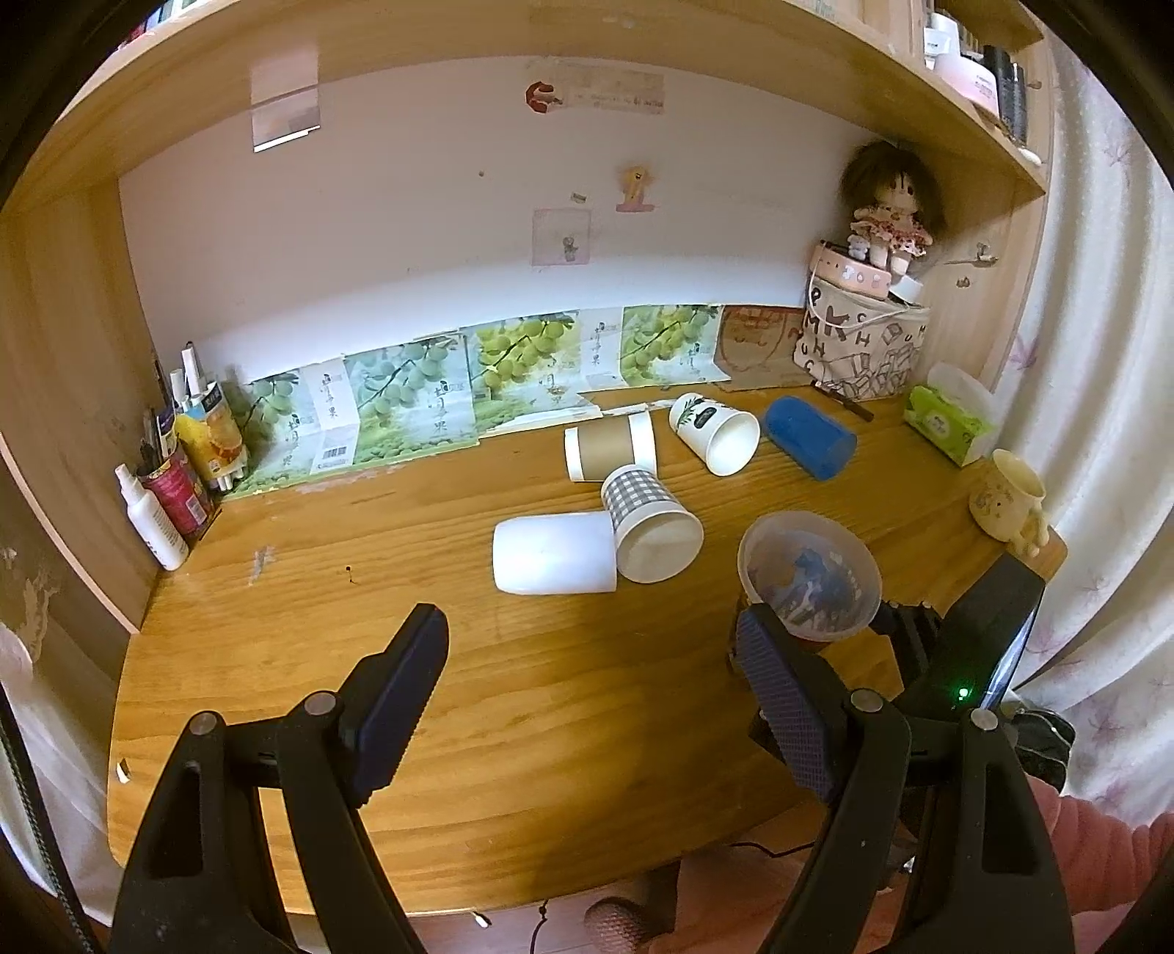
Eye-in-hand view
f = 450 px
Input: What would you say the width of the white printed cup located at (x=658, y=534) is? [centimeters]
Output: 5.8 centimeters
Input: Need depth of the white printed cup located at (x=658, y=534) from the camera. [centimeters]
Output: 33.8 centimeters
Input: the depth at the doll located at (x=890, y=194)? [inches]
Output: 17.3 inches
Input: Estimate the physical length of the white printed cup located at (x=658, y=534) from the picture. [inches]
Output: 3.7 inches
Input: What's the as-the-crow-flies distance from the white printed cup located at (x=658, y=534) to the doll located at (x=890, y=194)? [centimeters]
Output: 61.9 centimeters
